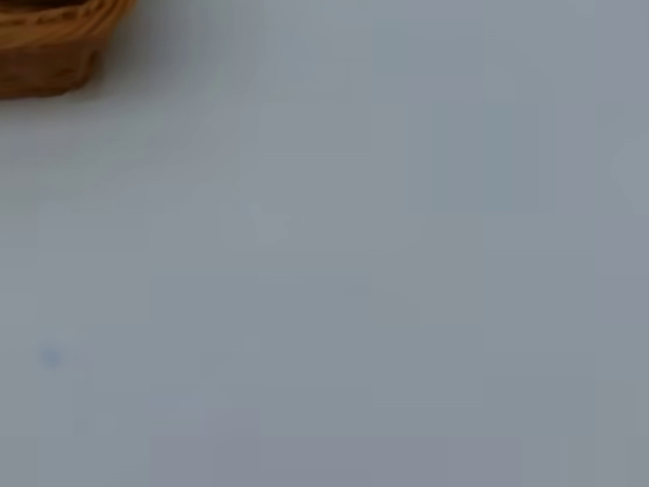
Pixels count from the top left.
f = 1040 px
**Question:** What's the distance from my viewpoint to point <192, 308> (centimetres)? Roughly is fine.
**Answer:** 44 centimetres

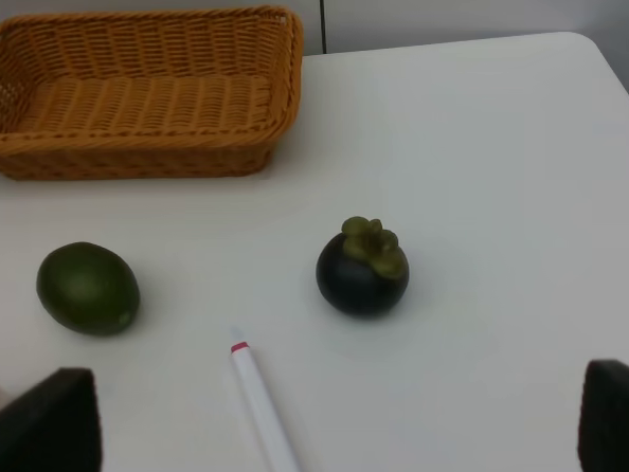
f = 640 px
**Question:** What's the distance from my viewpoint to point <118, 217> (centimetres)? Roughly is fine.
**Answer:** 52 centimetres

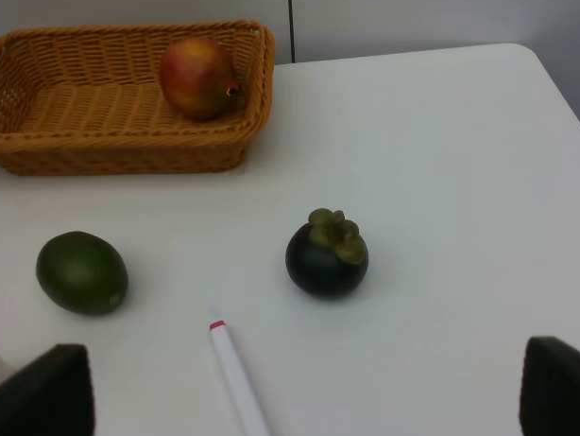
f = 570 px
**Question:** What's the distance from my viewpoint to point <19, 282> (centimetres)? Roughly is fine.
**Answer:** 47 centimetres

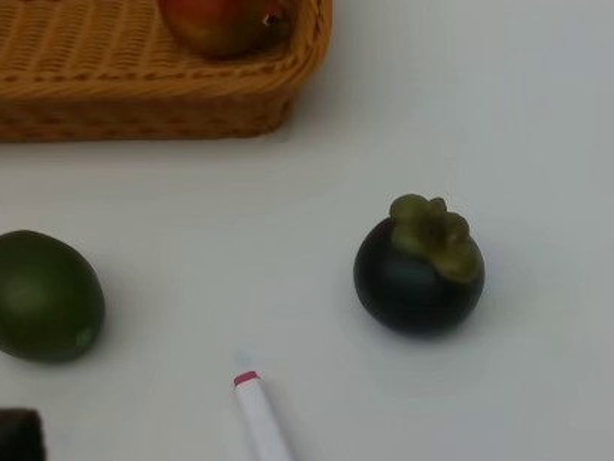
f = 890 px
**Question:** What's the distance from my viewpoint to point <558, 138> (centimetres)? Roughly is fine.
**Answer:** 51 centimetres

